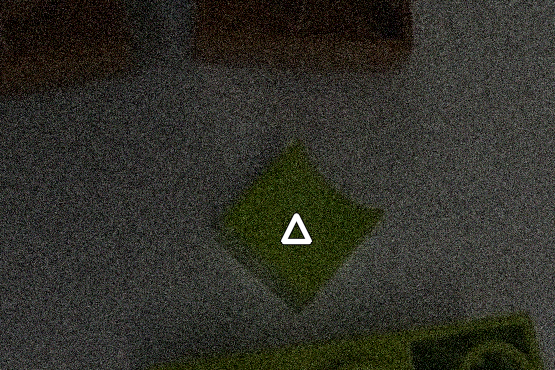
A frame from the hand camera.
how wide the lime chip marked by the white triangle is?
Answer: 0.6 in.
